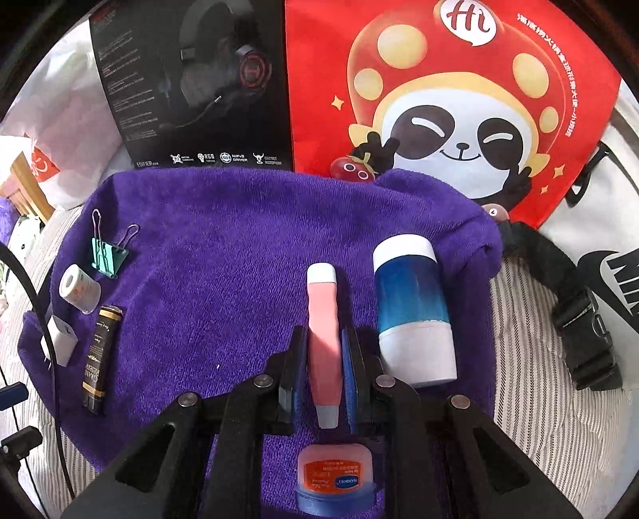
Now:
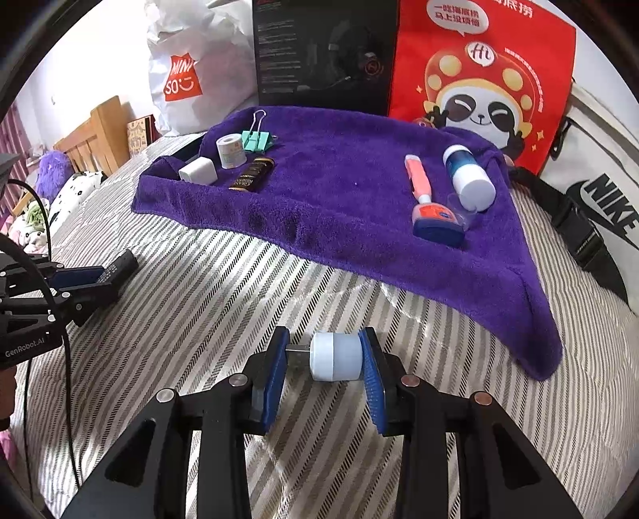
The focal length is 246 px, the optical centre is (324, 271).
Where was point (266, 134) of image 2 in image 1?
[109, 248]
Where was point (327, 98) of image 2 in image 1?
[199, 136]
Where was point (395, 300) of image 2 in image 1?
out of view
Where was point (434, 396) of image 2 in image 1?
on the gripper
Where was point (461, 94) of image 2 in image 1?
[426, 105]
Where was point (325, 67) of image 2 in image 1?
[183, 89]
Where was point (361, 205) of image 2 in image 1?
hidden
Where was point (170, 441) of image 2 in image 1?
on the gripper
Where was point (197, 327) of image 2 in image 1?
out of view
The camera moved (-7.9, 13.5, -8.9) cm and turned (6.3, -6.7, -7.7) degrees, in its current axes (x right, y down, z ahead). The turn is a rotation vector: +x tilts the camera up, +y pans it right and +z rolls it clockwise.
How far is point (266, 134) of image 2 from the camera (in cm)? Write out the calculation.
Same point in image 1: (109, 248)
Lens distortion: too large to triangulate
Depth by eye ≈ 24.5 cm
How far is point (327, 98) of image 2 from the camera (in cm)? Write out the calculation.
Same point in image 1: (199, 136)
Lens distortion: too large to triangulate
Depth by eye ≈ 28.8 cm
